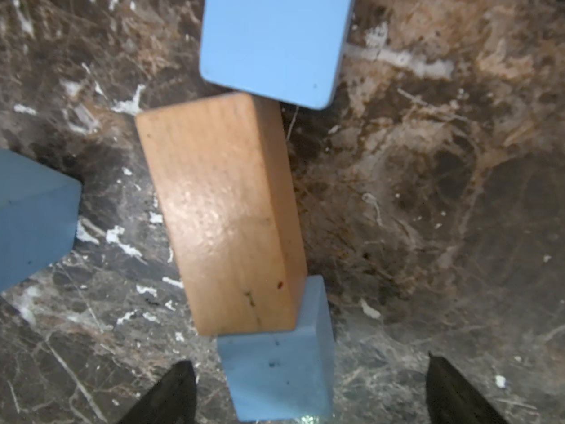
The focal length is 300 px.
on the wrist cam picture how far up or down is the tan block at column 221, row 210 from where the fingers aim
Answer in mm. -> up: 52
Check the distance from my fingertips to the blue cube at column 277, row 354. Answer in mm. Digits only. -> 16
